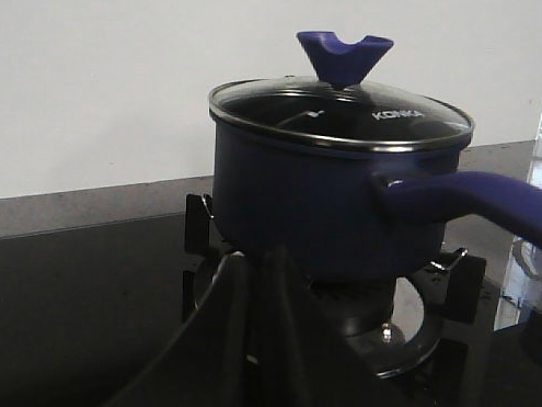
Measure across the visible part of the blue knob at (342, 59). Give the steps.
True size ≈ 3.0 cm
Edge pixels: (340, 88), (344, 42)
Size in pixels = √((344 − 340)² + (88 − 42)²) = 46 px
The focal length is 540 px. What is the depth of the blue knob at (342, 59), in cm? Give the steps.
Distance = focal length × true size ÷ size in pixels = 540 × 3.0 ÷ 46 = 35.2 cm
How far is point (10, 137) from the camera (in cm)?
51.9
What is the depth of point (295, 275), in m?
0.100
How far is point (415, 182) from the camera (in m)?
0.275
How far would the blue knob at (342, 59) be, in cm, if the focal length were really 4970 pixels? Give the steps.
Distance = focal length × true size ÷ size in pixels = 4970 × 3.0 ÷ 46 = 324.1 cm
